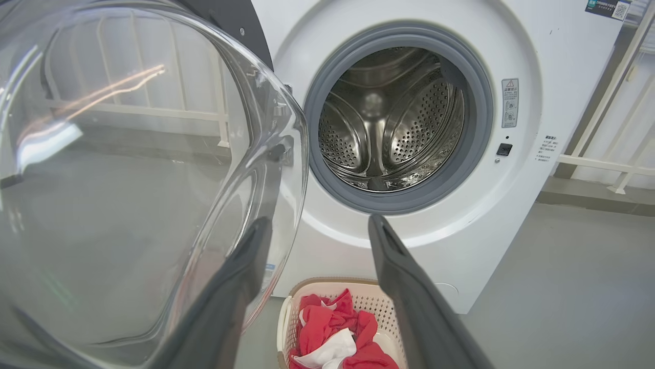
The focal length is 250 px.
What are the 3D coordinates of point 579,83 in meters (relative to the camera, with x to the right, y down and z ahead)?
(0.380, -0.142, 0.363)

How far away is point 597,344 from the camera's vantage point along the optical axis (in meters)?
0.58

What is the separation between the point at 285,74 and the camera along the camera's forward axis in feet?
1.28

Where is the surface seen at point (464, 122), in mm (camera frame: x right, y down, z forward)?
(239, -95, 436)

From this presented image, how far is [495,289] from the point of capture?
0.72 metres

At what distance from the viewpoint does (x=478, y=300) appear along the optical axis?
680mm

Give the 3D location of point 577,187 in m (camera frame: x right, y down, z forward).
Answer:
(1.247, 0.047, 1.211)

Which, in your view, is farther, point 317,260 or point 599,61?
point 317,260

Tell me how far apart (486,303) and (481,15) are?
691 mm

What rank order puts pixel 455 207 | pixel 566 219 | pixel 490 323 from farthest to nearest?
pixel 566 219, pixel 490 323, pixel 455 207

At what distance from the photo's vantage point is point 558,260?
840mm

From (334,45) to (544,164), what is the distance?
0.40m

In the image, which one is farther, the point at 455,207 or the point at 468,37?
the point at 455,207

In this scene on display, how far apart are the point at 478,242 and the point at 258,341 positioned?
506 mm

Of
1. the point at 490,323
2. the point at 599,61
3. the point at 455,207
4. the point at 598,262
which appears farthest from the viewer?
the point at 598,262

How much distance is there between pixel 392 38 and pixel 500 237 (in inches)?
16.98

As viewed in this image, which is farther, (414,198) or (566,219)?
(566,219)

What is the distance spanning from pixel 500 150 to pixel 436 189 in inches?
4.92

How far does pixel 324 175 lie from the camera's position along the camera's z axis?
46.3cm

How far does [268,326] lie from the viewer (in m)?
0.58

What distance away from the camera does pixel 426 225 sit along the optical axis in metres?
0.52

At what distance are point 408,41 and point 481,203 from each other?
0.33 meters

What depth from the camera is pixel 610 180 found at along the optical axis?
3.832ft
